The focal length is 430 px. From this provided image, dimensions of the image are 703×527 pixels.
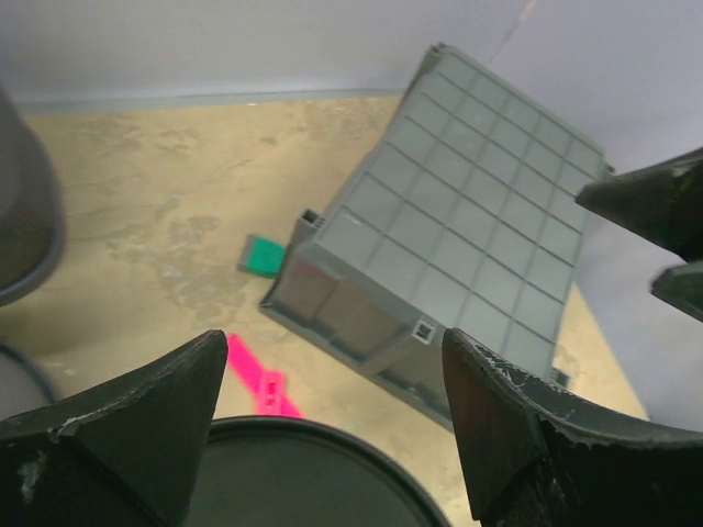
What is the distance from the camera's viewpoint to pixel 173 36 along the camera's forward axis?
522 mm

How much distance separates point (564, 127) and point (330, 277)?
0.391 meters

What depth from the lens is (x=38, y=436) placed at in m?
0.061

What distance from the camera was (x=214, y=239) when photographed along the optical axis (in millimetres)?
520

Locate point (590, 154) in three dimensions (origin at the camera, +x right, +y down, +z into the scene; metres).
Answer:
(0.305, -0.148, 0.554)

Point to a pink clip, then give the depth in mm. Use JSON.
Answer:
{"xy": [258, 379], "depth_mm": 468}

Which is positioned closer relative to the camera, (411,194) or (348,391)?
(411,194)

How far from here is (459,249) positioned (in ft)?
1.383

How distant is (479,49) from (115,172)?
0.627 m

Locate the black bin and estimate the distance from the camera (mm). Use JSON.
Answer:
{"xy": [297, 483], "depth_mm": 215}

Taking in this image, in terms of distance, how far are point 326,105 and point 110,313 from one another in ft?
1.414

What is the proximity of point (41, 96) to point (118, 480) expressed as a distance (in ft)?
2.011

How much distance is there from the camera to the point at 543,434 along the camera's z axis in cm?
7.2

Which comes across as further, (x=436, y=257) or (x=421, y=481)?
(x=421, y=481)

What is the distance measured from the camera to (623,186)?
243 mm

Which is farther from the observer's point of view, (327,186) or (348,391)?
(327,186)

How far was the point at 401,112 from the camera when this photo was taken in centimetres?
48.2

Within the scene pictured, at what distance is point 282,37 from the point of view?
1.915ft

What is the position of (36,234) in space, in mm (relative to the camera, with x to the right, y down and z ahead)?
(-311, -32, 410)
